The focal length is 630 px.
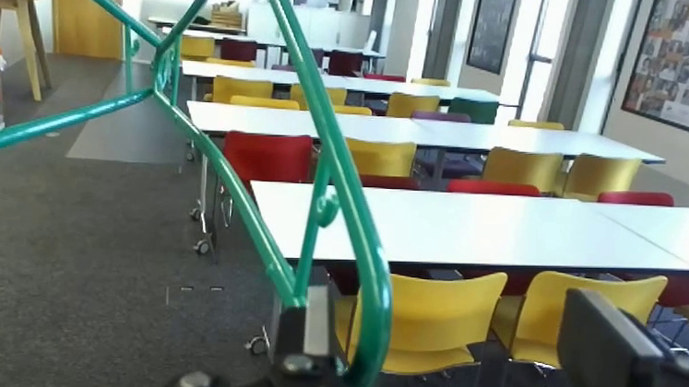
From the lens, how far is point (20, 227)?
11.500ft

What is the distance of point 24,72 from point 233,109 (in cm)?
410.0

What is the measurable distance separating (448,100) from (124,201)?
2.594 metres

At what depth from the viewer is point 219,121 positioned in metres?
3.414

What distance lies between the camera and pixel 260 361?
2.598m

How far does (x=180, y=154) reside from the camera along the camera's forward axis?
5149 mm

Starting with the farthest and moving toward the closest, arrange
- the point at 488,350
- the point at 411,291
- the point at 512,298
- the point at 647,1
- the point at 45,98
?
the point at 45,98, the point at 647,1, the point at 488,350, the point at 512,298, the point at 411,291

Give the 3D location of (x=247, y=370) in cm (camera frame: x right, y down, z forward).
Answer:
(-39.7, 72.9, 252.7)

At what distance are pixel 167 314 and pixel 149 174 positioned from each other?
2064 millimetres

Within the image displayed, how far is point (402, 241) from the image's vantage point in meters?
2.069

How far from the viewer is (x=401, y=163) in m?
3.124

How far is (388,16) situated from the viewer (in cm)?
742.9

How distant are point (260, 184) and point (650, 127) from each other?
3589 mm

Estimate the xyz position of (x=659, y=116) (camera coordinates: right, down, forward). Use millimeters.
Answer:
(2316, -556, 4780)

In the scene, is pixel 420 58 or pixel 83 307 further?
pixel 420 58

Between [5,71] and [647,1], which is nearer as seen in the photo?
[647,1]

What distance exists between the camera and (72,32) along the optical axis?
719.7 cm

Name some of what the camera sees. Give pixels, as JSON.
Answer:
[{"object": "green hanger", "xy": [364, 237]}]
